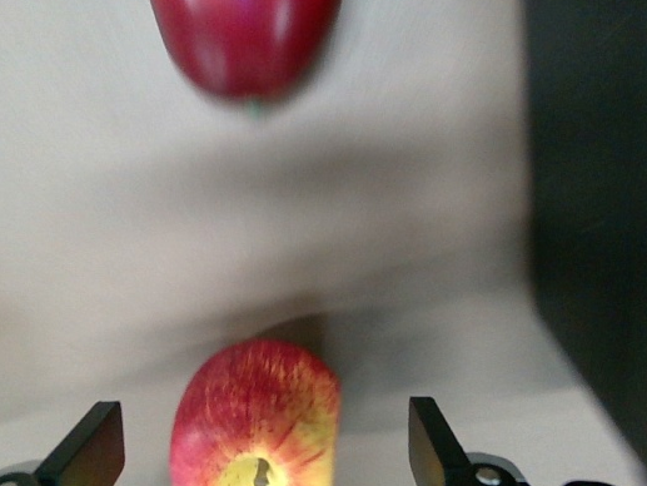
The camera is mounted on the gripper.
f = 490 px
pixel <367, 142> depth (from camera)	8 inches.
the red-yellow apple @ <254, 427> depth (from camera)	7 inches.
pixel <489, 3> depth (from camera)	7 inches.
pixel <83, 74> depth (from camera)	7 inches.
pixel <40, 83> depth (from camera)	7 inches.
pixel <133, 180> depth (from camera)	8 inches.
